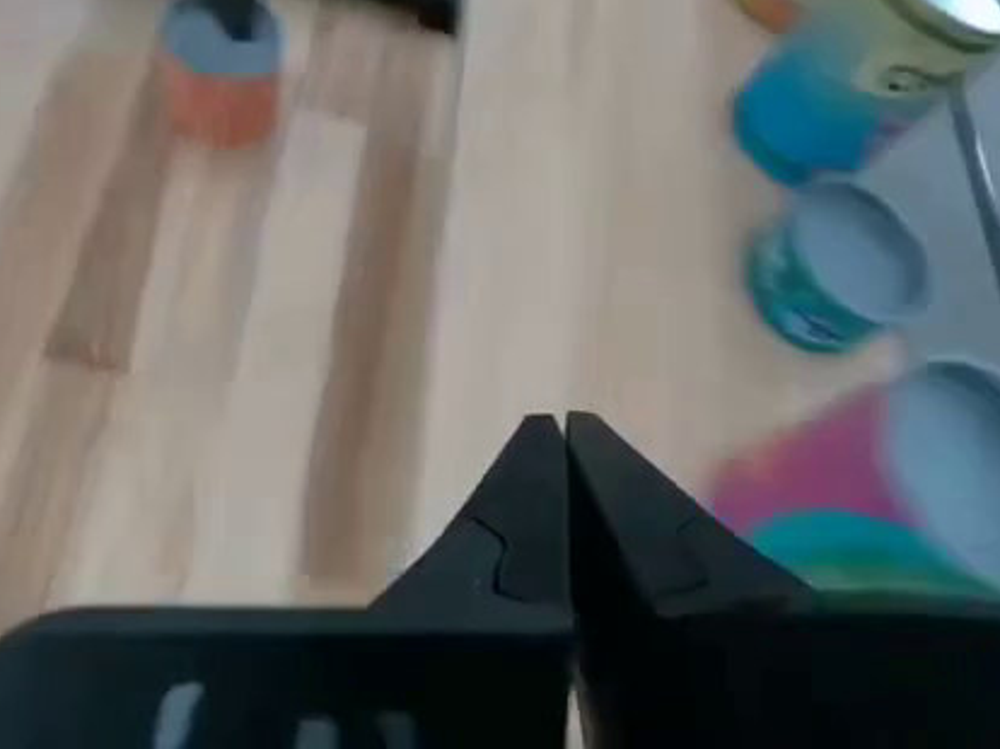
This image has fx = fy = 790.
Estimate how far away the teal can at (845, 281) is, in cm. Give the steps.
Actual size ≈ 5.4 cm
Edges: (783, 219), (889, 325)
Apparent size = √((889 - 783)² + (325 - 219)²) = 150 px
Distance from the camera = focal length × actual size / apparent size = 790 × 5.4 / 150 = 28.4 cm
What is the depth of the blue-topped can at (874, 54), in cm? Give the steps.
Actual size ≈ 5.6 cm
Edges: (818, 5), (931, 103)
Apparent size = √((931 - 818)² + (103 - 5)²) = 150 px
Distance from the camera = focal length × actual size / apparent size = 790 × 5.6 / 150 = 29.5 cm
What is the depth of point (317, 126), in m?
0.467
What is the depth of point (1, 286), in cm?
37.6
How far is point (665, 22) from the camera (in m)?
0.369
